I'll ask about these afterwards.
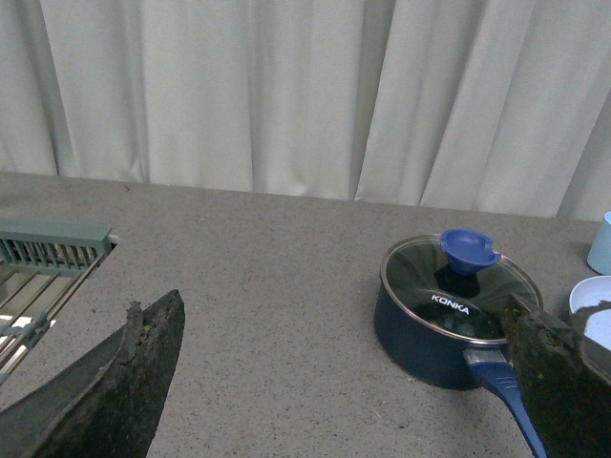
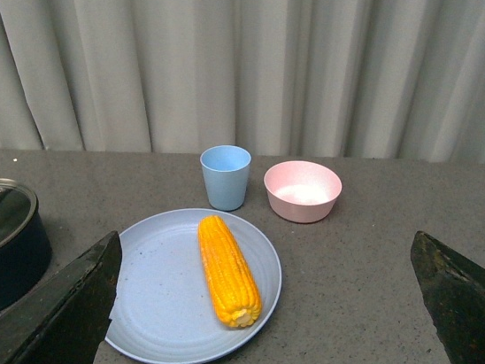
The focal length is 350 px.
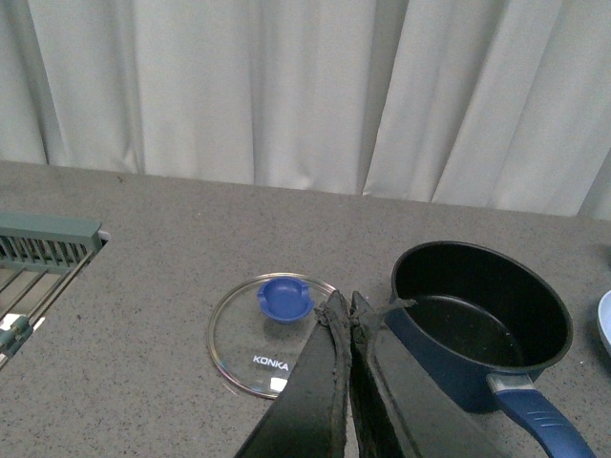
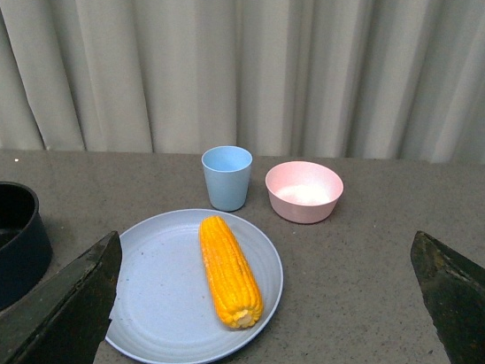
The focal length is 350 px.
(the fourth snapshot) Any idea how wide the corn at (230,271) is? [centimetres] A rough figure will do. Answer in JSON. {"estimate_cm": 5}
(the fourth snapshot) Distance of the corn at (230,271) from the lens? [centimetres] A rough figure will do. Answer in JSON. {"estimate_cm": 39}
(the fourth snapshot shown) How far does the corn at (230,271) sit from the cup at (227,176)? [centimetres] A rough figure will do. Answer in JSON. {"estimate_cm": 16}
